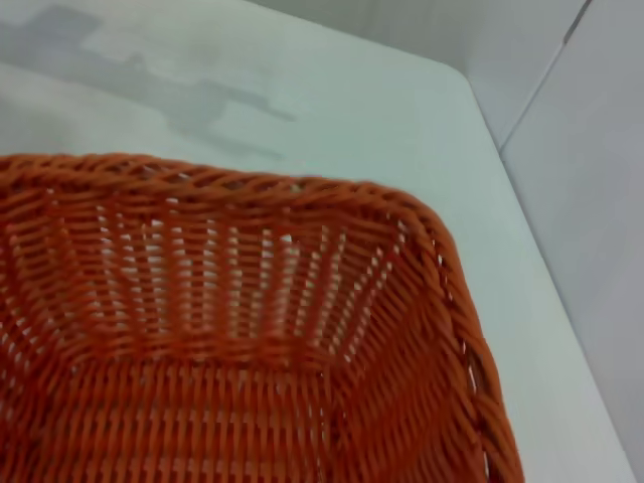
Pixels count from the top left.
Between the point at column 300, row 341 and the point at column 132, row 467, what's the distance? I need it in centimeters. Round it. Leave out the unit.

9

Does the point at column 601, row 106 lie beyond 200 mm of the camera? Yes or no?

yes

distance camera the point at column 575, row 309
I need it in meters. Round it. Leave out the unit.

0.42

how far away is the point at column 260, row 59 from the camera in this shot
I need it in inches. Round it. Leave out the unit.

23

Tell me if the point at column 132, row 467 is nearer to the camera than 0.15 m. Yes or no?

no

